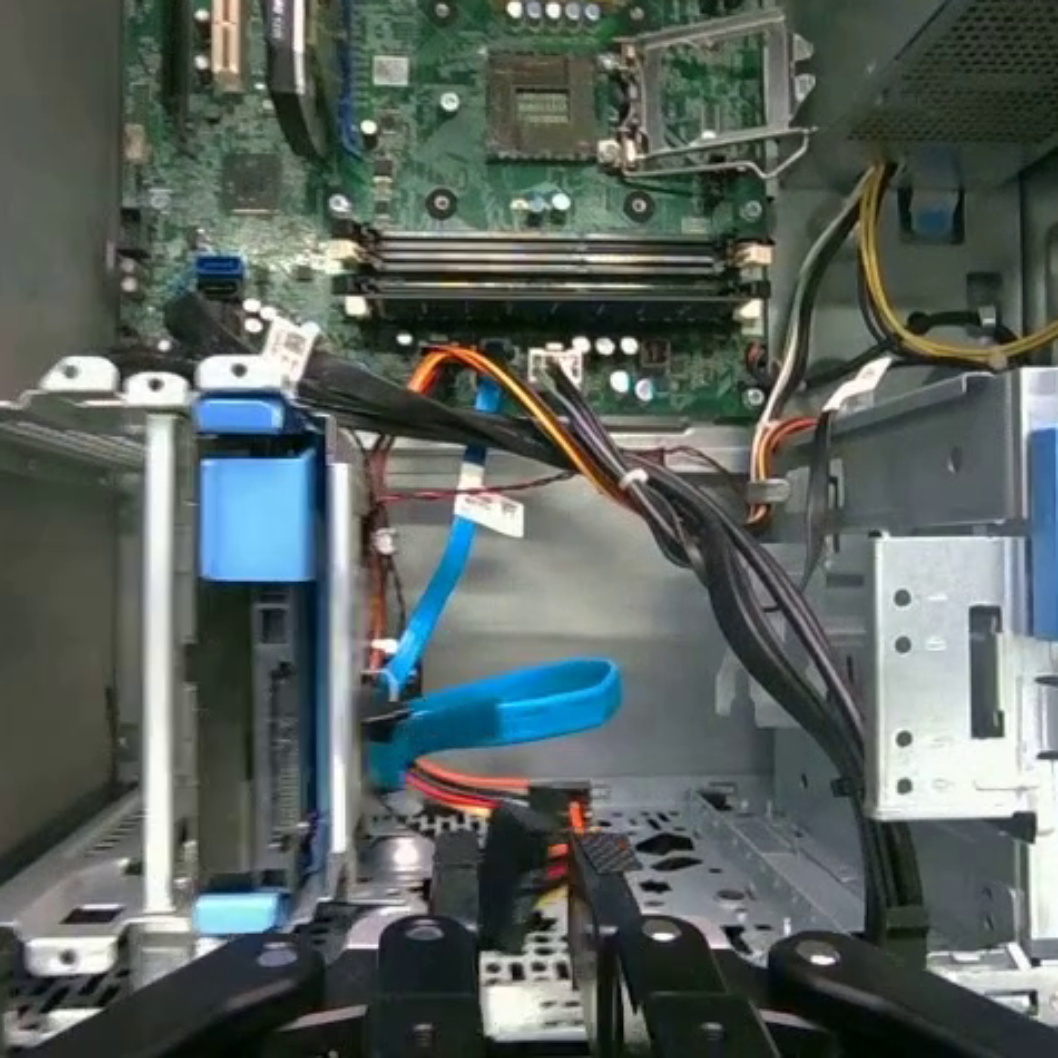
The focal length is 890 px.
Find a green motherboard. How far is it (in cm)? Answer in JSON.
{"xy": [473, 105], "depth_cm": 33.5}
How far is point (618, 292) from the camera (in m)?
0.32
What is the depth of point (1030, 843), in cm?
19.2
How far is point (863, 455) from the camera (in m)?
0.26
